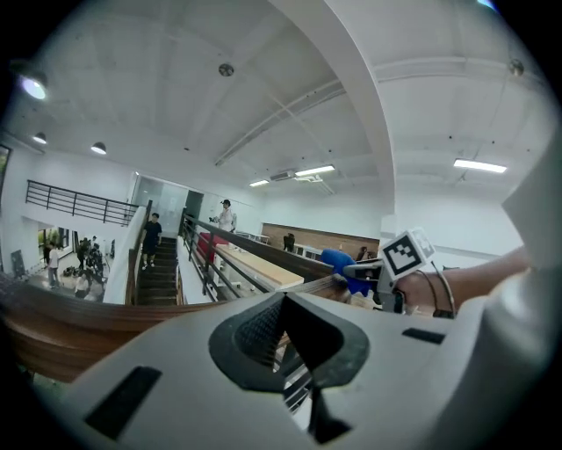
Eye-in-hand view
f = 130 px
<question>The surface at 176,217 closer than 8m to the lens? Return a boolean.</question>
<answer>True</answer>
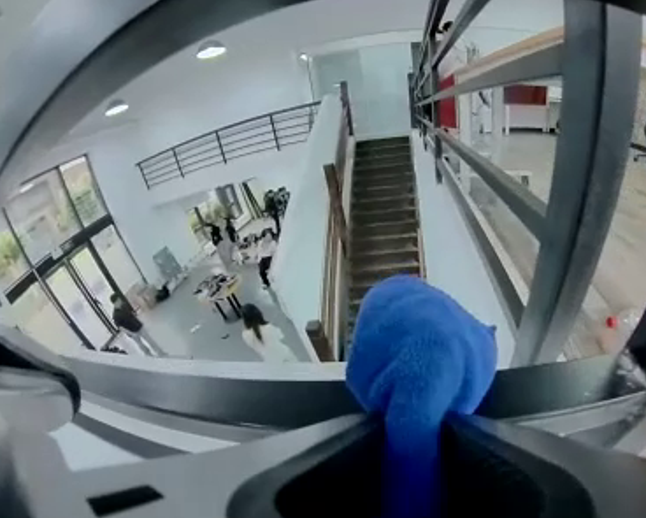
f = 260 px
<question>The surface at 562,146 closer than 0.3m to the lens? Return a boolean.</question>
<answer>True</answer>
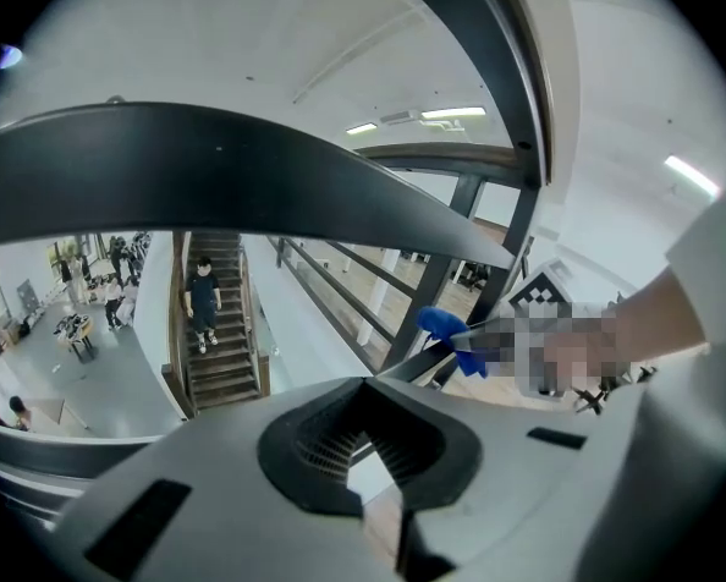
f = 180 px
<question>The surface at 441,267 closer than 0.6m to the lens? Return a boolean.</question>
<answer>True</answer>
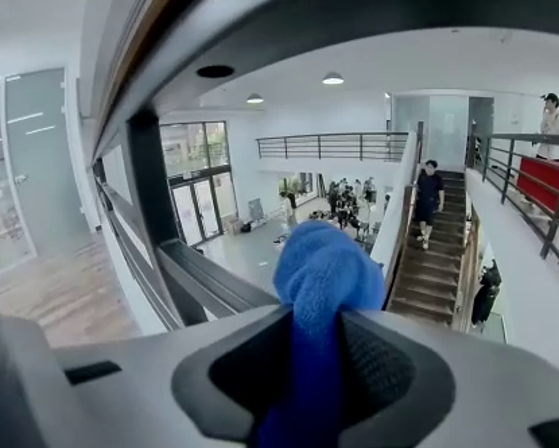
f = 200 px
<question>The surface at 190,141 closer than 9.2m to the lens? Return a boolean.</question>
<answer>True</answer>
